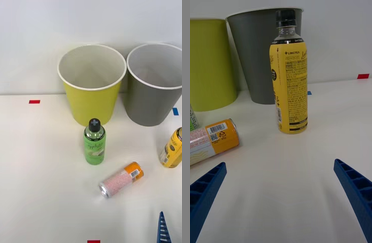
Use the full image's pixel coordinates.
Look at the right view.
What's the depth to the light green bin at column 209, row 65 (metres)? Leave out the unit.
0.386
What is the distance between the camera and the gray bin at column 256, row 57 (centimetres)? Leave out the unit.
36.8
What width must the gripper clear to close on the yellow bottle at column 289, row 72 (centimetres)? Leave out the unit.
5.9
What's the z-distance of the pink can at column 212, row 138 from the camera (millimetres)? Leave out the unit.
239
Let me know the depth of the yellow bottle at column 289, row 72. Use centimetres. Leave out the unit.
23.5
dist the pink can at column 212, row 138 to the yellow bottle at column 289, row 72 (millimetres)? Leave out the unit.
162
